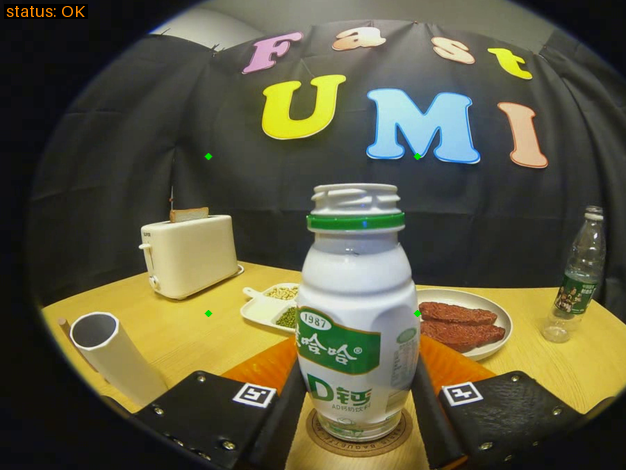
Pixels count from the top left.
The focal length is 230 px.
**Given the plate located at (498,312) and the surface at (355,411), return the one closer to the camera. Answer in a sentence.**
Of the plate located at (498,312) and the surface at (355,411), nearest the camera position is the surface at (355,411).

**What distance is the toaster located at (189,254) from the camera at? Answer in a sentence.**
The distance between the lens and the toaster located at (189,254) is 42.6 cm.

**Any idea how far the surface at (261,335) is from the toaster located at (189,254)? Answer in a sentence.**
Measured point to point, the surface at (261,335) and the toaster located at (189,254) are 25.1 cm apart.

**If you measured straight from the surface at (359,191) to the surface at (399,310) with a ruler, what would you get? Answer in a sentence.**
The distance of the surface at (359,191) from the surface at (399,310) is about 5.0 cm.

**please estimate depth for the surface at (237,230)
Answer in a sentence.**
The camera is separated from the surface at (237,230) by 85.2 cm.

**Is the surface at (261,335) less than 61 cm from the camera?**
Yes.

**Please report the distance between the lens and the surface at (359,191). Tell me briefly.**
The scene depth at the surface at (359,191) is 7.7 cm.

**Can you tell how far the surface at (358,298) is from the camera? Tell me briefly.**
The surface at (358,298) sits 7.1 cm from the camera.

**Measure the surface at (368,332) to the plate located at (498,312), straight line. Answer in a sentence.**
The actual distance between the surface at (368,332) and the plate located at (498,312) is close to 32.9 cm.

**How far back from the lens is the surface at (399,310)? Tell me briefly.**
The surface at (399,310) is at a depth of 7.1 cm.

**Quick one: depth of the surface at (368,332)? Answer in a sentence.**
Along the camera's viewing axis, the surface at (368,332) is 6.8 cm out.

